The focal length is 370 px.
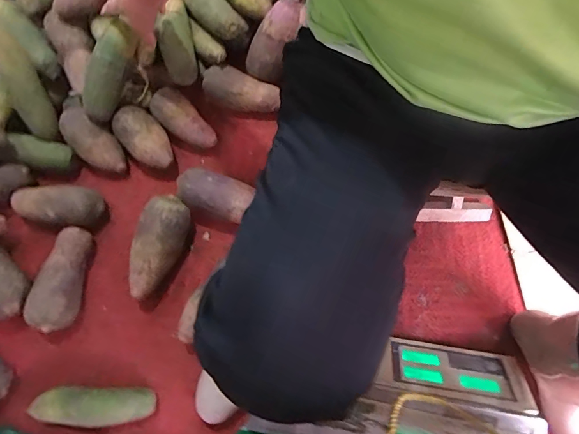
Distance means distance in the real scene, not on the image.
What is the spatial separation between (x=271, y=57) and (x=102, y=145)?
0.342 meters

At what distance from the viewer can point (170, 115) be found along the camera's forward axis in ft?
2.222

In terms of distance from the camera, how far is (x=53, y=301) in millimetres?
612

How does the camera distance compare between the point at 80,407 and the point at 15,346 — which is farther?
the point at 15,346

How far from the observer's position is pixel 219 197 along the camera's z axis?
0.626m

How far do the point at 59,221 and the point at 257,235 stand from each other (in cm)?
55.0

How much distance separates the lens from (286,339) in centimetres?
21.5

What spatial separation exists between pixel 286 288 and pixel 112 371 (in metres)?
0.542

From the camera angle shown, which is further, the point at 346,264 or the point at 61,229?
the point at 61,229

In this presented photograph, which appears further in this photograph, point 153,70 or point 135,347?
point 153,70

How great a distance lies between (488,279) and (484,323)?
0.249 feet

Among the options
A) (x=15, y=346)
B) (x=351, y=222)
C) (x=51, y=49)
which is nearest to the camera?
(x=351, y=222)

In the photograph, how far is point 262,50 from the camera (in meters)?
0.681

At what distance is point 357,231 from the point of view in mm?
240

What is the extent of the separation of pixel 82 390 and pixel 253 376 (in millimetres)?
509

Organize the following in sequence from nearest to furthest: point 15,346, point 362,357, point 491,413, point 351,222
point 362,357, point 351,222, point 491,413, point 15,346

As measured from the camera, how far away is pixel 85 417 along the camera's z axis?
1.894 feet

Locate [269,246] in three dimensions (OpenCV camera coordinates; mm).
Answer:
(-12, 19, 239)

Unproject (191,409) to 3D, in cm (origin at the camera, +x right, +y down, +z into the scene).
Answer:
(-15.3, 30.4, 59.5)

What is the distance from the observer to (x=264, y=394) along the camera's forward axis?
0.681ft

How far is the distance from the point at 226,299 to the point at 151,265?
16.43 inches

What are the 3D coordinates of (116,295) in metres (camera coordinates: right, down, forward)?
(-0.299, 0.136, 0.670)

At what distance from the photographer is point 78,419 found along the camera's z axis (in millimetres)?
577
